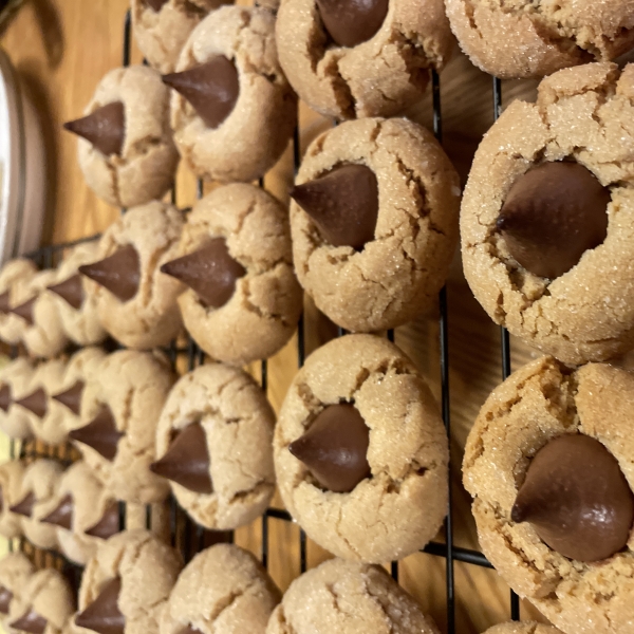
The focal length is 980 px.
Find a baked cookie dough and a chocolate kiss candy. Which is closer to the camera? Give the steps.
Baked cookie dough: pixel (362, 451), depth ≈ 21.3 cm
Chocolate kiss candy: pixel (554, 218), depth ≈ 18.1 cm
Comparison: 18.1 < 21.3
Answer: chocolate kiss candy
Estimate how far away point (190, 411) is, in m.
0.261
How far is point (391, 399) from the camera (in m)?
0.213
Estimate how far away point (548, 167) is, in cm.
18.7
